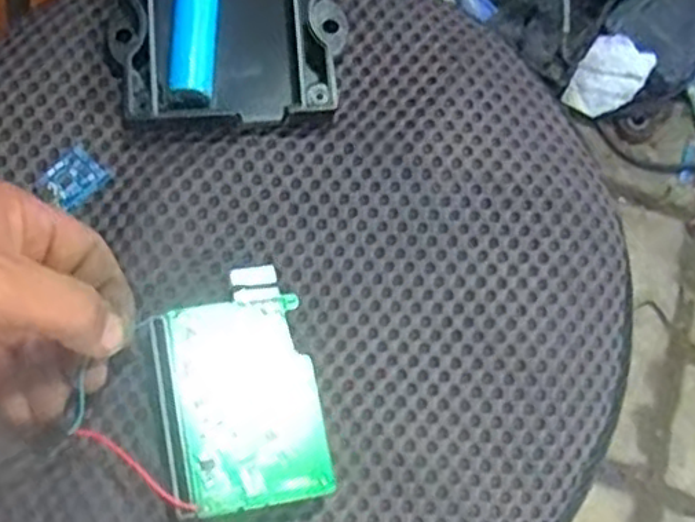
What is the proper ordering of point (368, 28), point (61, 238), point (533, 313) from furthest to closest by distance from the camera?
point (368, 28) → point (533, 313) → point (61, 238)

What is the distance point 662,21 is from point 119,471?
1.633 ft

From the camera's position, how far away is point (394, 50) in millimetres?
374

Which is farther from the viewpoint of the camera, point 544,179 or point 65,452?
point 544,179

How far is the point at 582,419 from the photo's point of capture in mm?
330

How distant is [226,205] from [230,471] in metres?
0.113

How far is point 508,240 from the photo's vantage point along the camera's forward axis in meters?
0.348

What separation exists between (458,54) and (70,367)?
8.44 inches

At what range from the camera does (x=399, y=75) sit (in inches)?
14.54

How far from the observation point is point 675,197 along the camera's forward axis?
61.4 cm

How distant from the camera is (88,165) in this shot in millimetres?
347

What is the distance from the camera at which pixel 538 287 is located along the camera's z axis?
1.126 feet

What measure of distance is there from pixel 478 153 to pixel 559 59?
0.304 metres

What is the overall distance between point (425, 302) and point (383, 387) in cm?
4.0

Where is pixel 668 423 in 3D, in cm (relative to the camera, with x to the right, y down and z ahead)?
(21.7, 11.0, 56.1)

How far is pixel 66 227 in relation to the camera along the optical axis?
0.307 metres

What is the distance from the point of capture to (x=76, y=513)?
30.0 cm

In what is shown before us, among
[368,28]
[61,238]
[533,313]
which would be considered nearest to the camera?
[61,238]

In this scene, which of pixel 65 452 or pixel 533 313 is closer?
pixel 65 452

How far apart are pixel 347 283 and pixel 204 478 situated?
0.329 feet

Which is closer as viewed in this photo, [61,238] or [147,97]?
[61,238]

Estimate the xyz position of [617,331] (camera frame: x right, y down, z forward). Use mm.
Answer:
(113, 29, 346)

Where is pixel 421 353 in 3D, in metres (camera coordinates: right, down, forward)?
(0.030, 0.038, 0.337)
